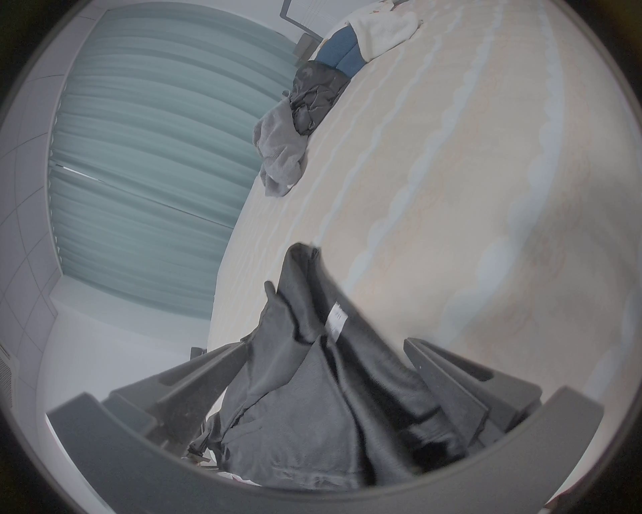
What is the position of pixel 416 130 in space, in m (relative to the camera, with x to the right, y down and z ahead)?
(0.082, -0.109, 0.116)

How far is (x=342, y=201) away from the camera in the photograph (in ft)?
0.578

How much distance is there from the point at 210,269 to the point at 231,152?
1278mm

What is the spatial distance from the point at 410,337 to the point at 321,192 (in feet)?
0.631

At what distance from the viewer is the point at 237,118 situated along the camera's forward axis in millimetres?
1052

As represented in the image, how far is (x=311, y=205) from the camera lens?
0.758ft

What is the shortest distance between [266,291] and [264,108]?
1.534 metres

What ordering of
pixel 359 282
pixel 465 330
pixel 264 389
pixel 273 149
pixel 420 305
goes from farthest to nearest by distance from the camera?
1. pixel 273 149
2. pixel 264 389
3. pixel 359 282
4. pixel 420 305
5. pixel 465 330

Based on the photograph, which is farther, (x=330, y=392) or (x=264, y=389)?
(x=264, y=389)

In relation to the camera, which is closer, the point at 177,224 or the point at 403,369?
the point at 403,369

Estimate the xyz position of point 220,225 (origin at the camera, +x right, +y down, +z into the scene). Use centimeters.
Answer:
(-97.7, -31.7, 154.0)

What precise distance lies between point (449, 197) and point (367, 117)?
17.3 cm

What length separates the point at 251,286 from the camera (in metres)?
0.361

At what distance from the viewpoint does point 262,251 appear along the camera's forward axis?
36.6 cm

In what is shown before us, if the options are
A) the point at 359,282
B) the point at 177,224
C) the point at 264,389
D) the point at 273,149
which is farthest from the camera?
the point at 177,224

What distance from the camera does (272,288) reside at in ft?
0.696

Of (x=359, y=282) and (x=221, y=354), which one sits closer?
(x=221, y=354)

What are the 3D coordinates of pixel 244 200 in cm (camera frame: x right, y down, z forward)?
(-69.7, -52.9, 147.6)

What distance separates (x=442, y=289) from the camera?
8.0cm

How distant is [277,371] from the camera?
0.151m

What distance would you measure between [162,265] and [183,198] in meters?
0.858

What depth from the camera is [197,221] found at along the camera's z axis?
143.0cm

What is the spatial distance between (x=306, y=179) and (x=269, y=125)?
0.552 ft
